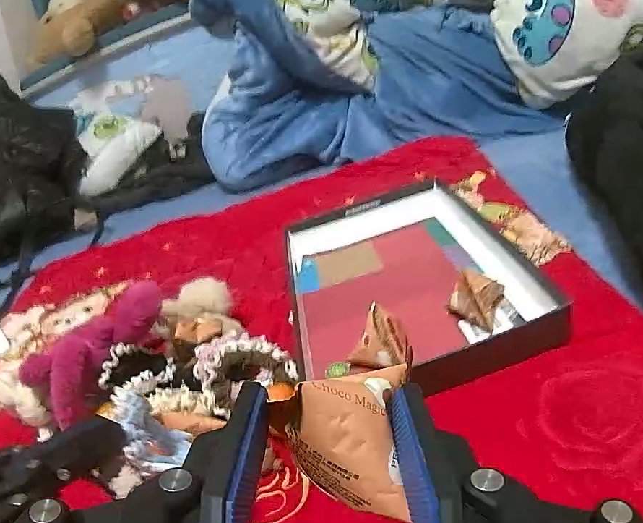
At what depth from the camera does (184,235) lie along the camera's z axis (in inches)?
30.53

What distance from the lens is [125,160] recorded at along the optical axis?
1.266 meters

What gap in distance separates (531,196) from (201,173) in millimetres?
808

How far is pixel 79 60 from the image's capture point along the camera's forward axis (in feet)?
4.045

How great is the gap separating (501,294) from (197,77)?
126.0 cm

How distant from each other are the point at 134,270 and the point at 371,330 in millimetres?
519

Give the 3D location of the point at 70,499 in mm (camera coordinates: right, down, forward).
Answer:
(-216, 199, 295)

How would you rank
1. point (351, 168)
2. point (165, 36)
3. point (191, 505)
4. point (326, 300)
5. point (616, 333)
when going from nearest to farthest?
point (191, 505), point (616, 333), point (326, 300), point (351, 168), point (165, 36)

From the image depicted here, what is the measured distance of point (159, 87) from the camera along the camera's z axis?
1.327 metres

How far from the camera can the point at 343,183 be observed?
2.502ft

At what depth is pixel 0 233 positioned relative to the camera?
90.8 centimetres

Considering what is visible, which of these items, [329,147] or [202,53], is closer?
[329,147]

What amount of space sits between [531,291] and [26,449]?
37.7 cm

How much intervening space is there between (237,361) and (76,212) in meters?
0.970

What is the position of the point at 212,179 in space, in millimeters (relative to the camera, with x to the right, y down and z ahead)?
(-275, -210, 1092)

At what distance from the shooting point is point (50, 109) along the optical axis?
1.234 m

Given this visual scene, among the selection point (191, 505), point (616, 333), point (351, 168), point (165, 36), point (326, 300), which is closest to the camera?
point (191, 505)

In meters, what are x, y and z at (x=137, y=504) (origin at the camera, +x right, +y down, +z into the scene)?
(-0.034, 0.044, 0.068)

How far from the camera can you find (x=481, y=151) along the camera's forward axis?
75.9cm

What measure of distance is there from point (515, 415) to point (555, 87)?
2.426 feet

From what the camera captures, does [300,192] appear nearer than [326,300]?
No

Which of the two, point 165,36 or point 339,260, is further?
point 165,36

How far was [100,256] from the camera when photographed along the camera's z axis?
2.610 feet
